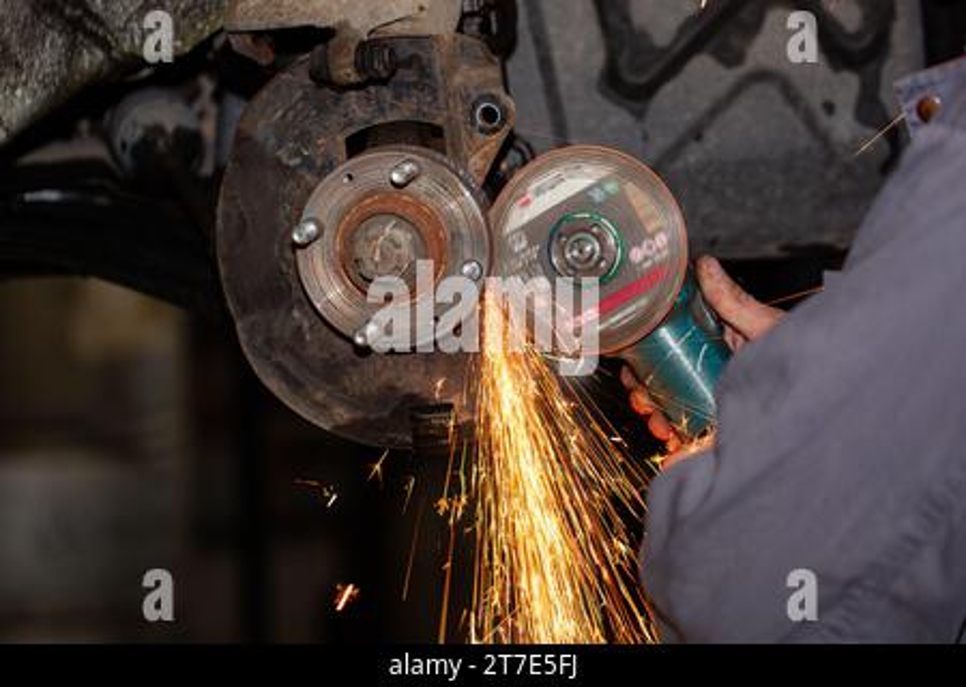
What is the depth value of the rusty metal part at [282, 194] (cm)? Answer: In this image, the depth of the rusty metal part at [282, 194] is roughly 130.6 centimetres.
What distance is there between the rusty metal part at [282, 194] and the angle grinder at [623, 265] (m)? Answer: The distance separating the rusty metal part at [282, 194] and the angle grinder at [623, 265] is roughly 0.227 metres.
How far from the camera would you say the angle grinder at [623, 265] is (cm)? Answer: In this image, the depth of the angle grinder at [623, 265] is roughly 130.5 centimetres.
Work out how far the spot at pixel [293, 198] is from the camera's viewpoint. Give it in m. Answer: The spot at pixel [293, 198] lies at roughly 1.304 metres from the camera.
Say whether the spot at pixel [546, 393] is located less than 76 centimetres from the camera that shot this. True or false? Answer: False
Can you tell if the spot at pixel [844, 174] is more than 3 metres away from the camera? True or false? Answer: False
